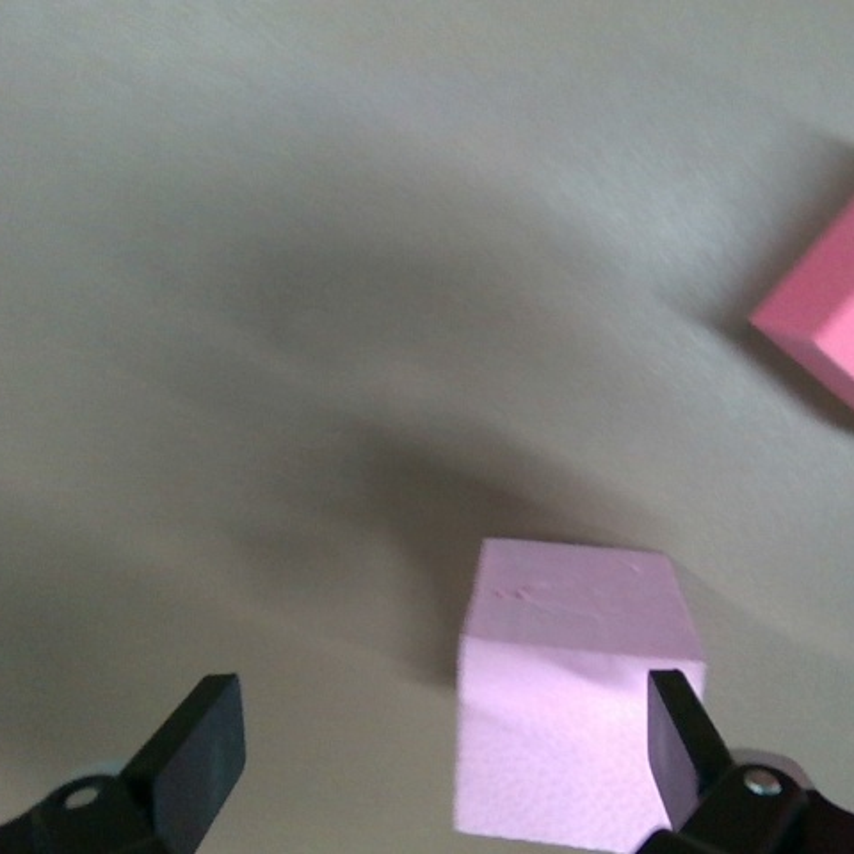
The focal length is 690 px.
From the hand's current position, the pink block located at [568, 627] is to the right.
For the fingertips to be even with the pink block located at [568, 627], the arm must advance 1.4 centimetres.
